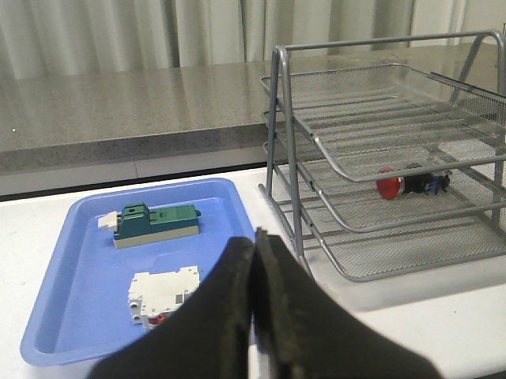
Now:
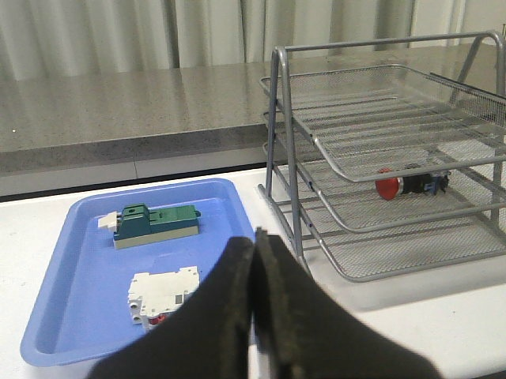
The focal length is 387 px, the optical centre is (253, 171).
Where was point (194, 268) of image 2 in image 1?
[195, 267]
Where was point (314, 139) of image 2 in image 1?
[314, 138]
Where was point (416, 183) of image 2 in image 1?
[417, 183]
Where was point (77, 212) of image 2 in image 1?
[77, 212]
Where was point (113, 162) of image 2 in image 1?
[113, 161]
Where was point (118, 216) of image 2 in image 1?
[118, 216]
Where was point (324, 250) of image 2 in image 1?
[325, 250]
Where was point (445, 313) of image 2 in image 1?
[446, 312]
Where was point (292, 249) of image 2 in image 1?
[292, 248]
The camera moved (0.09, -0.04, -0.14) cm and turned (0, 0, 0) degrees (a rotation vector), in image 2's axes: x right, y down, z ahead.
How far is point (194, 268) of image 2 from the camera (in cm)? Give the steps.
Same point in image 1: (195, 267)
Lens distortion: small
With the camera's turn undone = (195, 267) rotated by (0, 0, 0) degrees = (195, 267)
Parallax in x = 195 - 194 = 1 px, too small to triangulate
Estimated depth: about 45.6 cm
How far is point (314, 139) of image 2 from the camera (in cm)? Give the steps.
Same point in image 1: (314, 138)
Lens distortion: small
With the camera's turn undone = (314, 138) rotated by (0, 0, 0) degrees = (314, 138)
Parallax in y = 138 - 139 = -1 px, too small to triangulate
Estimated depth: about 40.7 cm
